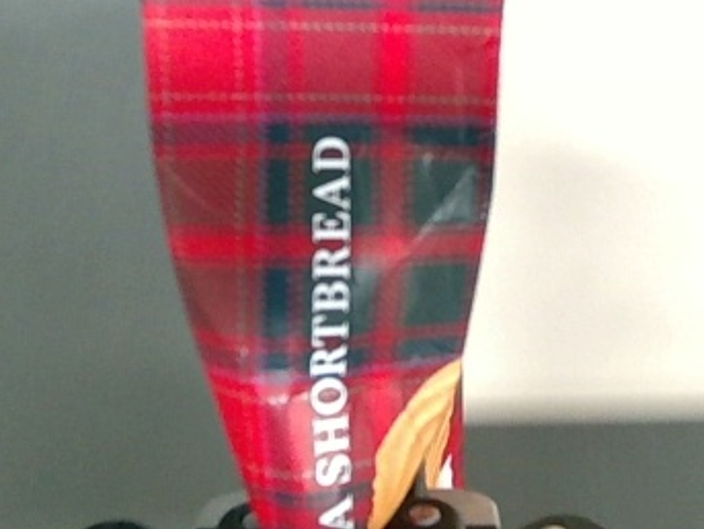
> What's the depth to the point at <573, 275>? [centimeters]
33.7 cm from the camera.
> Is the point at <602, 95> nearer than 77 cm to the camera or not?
yes
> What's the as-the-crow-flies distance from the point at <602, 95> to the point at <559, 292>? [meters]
Around 0.086 m, point to point.
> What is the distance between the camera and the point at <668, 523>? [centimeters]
About 37.9 cm.
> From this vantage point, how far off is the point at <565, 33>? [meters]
Around 0.305 m.
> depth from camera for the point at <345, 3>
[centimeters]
Close to 8.2 cm.
